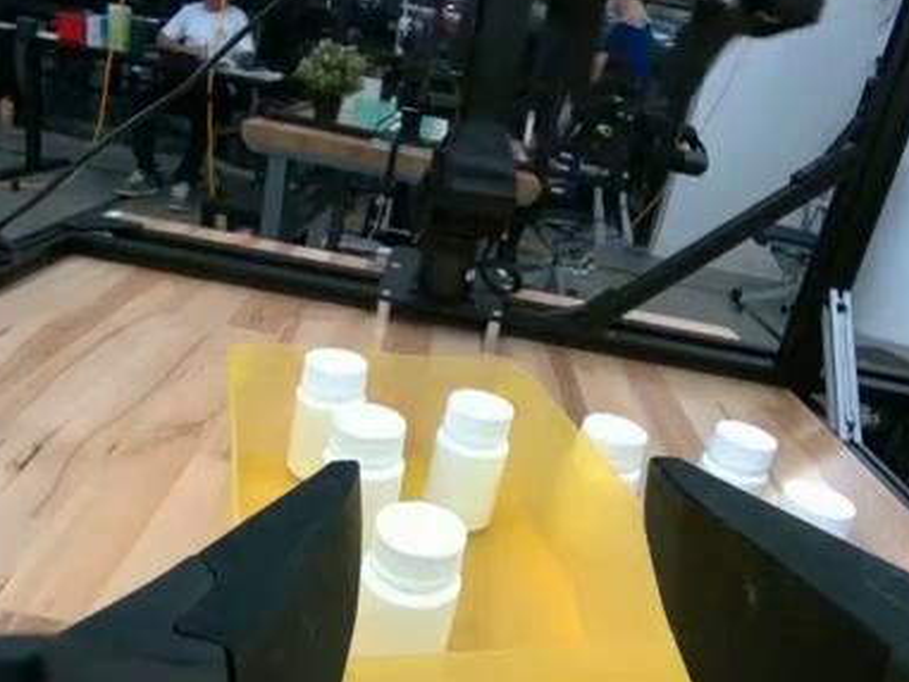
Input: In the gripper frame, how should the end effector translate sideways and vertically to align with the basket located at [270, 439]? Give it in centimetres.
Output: 11.3 cm to the left and 14.5 cm down
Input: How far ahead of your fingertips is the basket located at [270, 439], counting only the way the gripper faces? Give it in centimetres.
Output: approx. 31.8 cm
